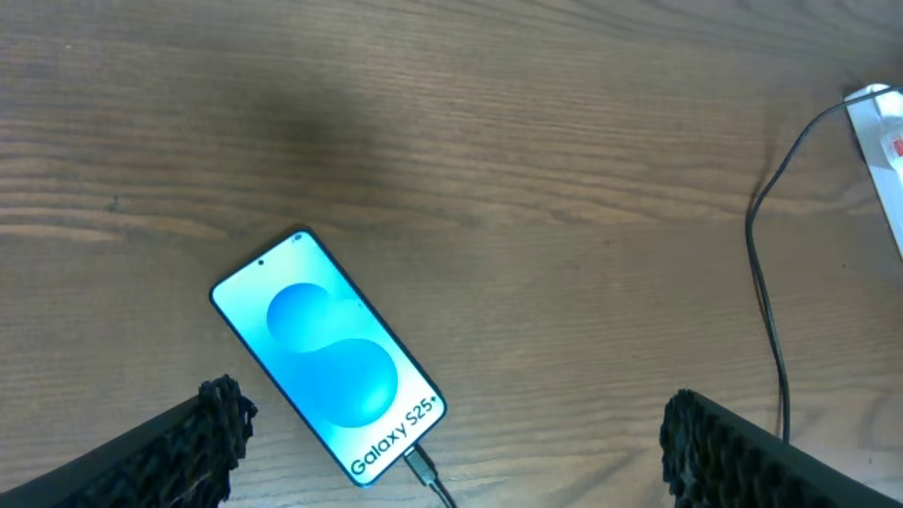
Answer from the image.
Operator: The phone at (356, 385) closer than 30 cm to the fingertips? (Y/N)
Robot: Y
